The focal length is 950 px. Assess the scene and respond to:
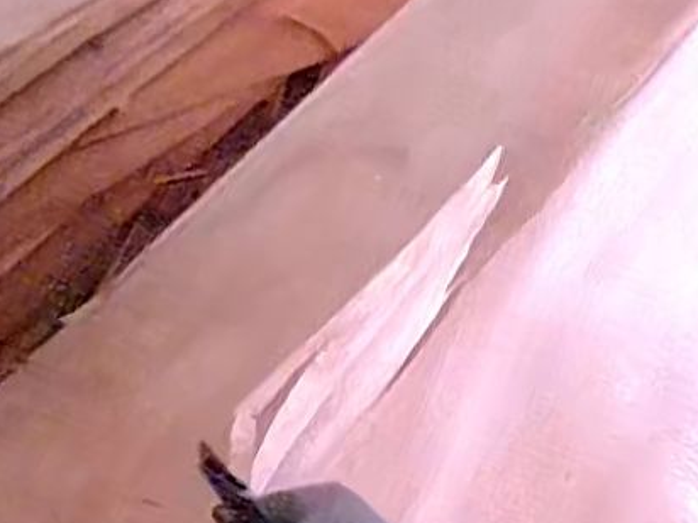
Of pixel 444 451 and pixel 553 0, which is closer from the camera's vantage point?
pixel 444 451

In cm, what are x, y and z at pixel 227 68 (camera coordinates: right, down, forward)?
(-21.0, -33.8, 165.7)

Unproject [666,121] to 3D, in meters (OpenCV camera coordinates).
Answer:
(0.208, -0.092, 0.603)

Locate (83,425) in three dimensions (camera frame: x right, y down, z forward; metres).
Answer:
(-0.168, 0.104, 0.626)

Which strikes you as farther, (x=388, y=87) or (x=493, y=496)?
(x=388, y=87)

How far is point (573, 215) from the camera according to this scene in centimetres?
55.7

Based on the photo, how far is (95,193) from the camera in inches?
60.49

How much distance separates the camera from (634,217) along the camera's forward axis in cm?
56.4

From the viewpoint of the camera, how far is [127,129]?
62.17 inches

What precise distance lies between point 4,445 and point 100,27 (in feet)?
3.520

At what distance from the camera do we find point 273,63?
5.534 ft

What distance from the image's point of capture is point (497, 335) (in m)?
0.510

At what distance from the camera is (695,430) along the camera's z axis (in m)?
0.511

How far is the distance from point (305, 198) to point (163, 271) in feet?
0.378

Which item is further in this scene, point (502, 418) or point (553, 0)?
point (553, 0)

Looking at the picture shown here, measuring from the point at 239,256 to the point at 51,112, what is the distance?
0.941m

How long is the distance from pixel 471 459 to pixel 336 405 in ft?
0.240

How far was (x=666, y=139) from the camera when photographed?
0.596 metres

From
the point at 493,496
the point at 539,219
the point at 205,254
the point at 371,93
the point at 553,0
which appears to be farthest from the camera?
the point at 553,0

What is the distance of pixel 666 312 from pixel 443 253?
0.138 metres

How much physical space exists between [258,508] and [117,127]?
126.1cm

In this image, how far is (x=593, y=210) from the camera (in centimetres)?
56.1

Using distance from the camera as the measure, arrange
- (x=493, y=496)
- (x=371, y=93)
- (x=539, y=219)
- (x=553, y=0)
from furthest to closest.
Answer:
1. (x=553, y=0)
2. (x=371, y=93)
3. (x=539, y=219)
4. (x=493, y=496)
